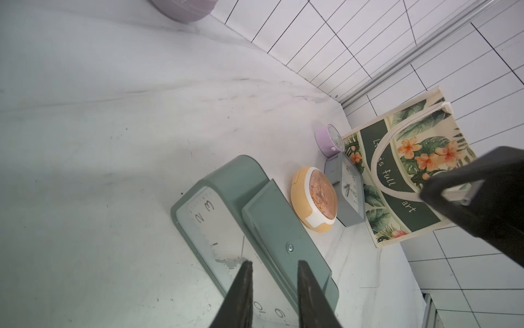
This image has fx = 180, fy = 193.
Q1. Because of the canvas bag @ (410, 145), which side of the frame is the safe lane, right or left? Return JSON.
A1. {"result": "left"}

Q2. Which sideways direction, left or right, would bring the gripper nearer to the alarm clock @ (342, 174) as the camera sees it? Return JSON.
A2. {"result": "right"}

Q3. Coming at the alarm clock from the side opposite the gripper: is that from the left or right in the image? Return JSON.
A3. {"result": "right"}

